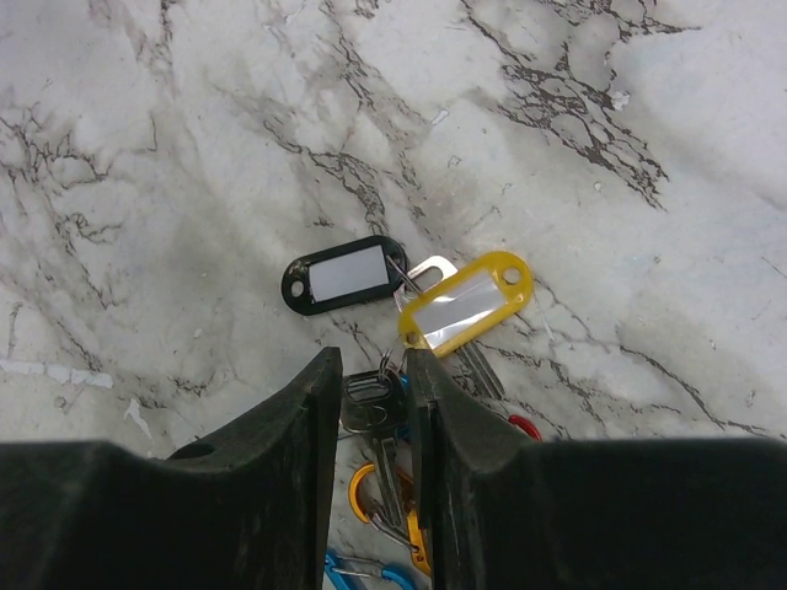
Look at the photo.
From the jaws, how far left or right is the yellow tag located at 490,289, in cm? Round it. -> right: 4cm
